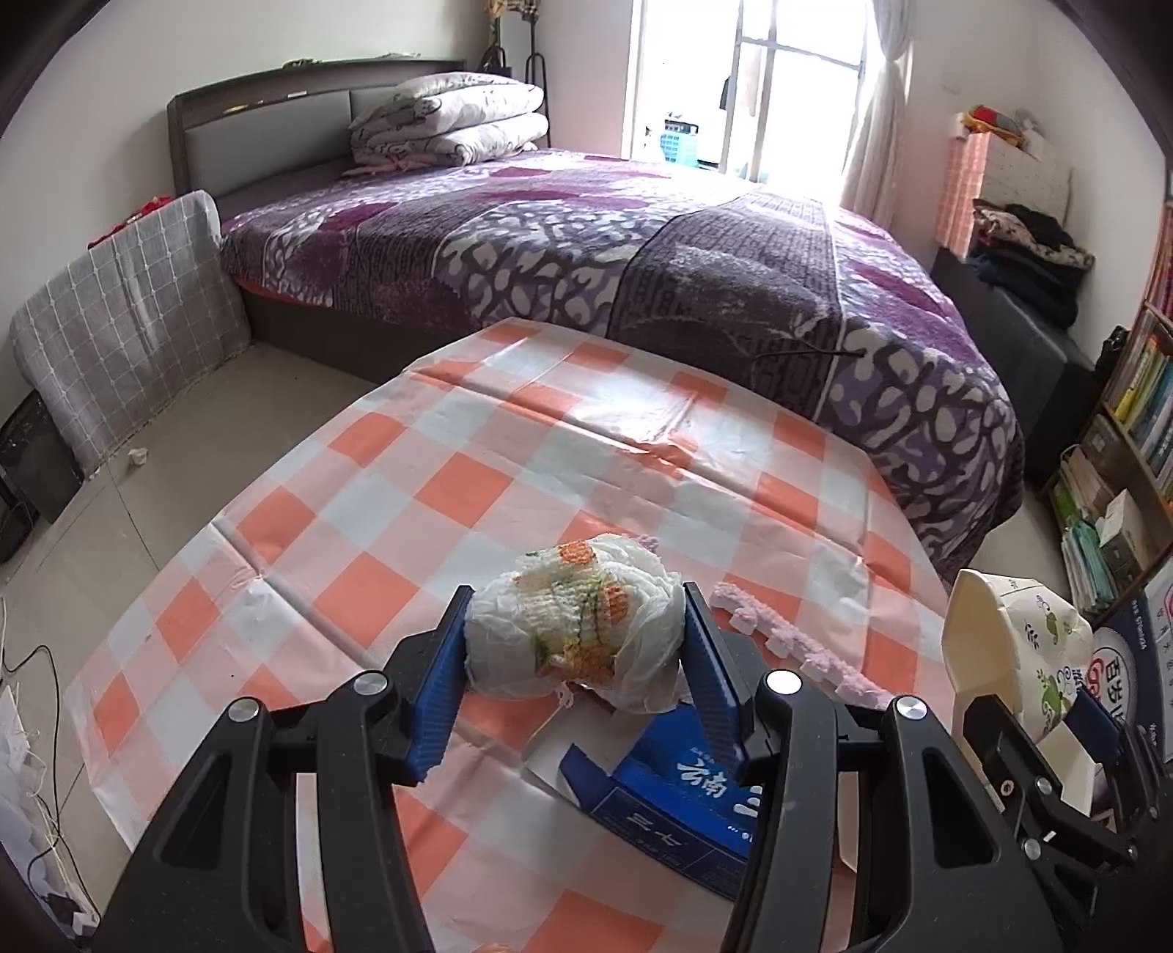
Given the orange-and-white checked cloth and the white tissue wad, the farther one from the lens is the orange-and-white checked cloth.
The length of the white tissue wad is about 0.05 metres.
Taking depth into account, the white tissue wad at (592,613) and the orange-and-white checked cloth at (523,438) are 0.28 metres apart.
